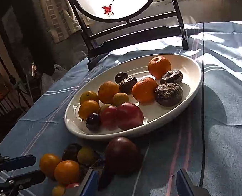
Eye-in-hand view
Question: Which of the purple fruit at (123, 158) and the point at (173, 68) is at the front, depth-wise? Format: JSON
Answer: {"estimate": "purple fruit at (123, 158)"}

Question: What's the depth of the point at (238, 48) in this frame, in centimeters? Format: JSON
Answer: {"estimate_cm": 35.9}

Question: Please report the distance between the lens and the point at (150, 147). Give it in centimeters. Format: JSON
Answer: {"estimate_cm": 20.7}

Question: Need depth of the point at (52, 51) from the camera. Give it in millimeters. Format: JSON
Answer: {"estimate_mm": 1656}

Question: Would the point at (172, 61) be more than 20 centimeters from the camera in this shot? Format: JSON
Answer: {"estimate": true}

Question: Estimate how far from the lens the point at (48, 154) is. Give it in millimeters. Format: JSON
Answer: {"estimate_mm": 226}

